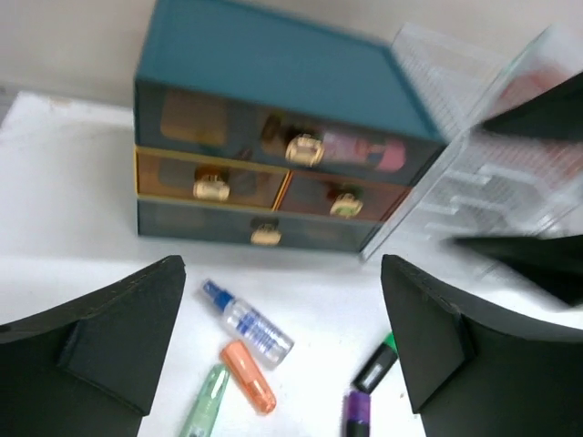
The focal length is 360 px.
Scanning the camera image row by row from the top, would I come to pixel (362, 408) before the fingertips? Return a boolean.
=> false
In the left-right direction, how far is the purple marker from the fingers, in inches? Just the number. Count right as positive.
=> +3.2
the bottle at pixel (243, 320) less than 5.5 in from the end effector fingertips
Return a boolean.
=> false
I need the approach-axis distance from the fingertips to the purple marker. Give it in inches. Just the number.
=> 0.6
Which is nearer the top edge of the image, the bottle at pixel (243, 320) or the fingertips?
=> the fingertips
